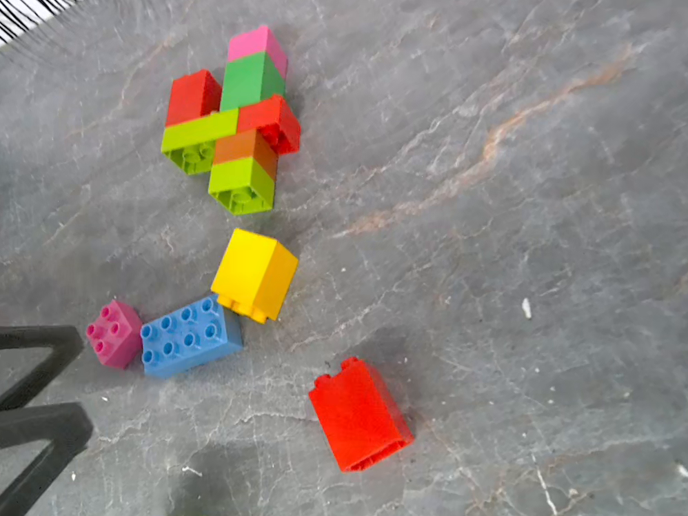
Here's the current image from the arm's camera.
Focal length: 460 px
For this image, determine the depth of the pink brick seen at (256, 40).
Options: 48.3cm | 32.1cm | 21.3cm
32.1cm
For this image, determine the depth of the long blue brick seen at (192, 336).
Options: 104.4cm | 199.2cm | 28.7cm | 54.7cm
28.7cm
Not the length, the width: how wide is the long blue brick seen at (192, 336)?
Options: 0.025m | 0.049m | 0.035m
0.035m
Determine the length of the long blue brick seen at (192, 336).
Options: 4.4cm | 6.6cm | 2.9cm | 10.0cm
6.6cm
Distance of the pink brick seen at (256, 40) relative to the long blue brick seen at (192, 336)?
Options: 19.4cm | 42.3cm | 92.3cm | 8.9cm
19.4cm
